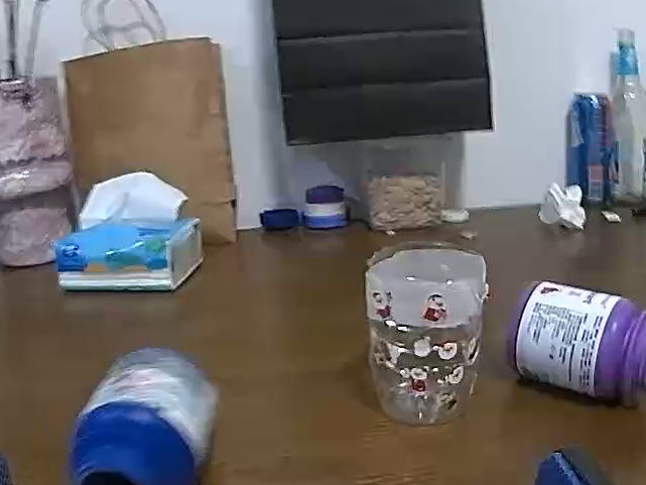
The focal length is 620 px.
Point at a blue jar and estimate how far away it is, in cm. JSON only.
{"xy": [137, 453], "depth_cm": 25.0}
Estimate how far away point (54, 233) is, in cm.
75.1
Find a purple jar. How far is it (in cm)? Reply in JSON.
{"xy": [574, 339], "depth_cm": 32.7}
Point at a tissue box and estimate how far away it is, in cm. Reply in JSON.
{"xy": [110, 257], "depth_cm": 60.3}
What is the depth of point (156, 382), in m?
0.284
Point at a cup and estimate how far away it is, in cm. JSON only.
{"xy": [423, 288], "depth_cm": 31.1}
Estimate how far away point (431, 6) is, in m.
0.650
